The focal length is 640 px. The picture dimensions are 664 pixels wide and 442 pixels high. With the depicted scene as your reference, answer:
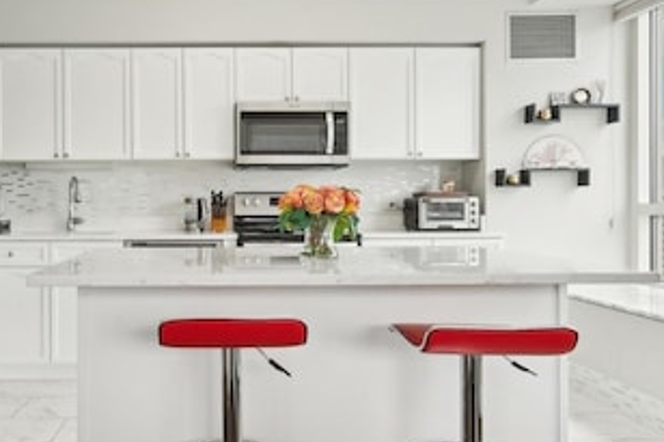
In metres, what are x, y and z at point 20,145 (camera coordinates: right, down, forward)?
(-2.25, -0.55, 4.28)

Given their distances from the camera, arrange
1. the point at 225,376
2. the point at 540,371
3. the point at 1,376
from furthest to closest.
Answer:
the point at 1,376 → the point at 540,371 → the point at 225,376

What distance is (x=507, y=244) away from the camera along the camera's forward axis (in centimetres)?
494

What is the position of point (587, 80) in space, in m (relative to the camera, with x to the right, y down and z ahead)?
(1.80, -1.02, 5.06)

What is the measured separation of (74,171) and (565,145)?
365 cm

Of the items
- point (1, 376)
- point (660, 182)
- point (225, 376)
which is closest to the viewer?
point (225, 376)

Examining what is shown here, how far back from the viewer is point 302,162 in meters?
4.65

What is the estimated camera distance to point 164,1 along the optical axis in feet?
14.5

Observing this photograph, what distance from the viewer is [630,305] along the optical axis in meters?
4.06

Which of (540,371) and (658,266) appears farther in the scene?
(658,266)

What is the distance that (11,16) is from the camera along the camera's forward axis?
13.8ft

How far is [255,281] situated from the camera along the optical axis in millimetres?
1974

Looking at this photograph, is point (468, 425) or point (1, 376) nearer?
point (468, 425)

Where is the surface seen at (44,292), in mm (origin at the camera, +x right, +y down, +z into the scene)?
(-1942, 481, 4021)

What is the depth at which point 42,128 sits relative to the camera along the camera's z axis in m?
4.31

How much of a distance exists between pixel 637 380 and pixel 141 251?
2881 mm

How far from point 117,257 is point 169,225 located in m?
2.45

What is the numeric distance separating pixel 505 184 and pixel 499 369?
272 centimetres

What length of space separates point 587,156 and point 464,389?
3511mm

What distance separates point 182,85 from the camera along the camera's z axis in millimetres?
4520

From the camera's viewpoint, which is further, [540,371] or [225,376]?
[540,371]

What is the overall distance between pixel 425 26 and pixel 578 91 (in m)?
1.19

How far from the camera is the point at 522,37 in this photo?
4.99m
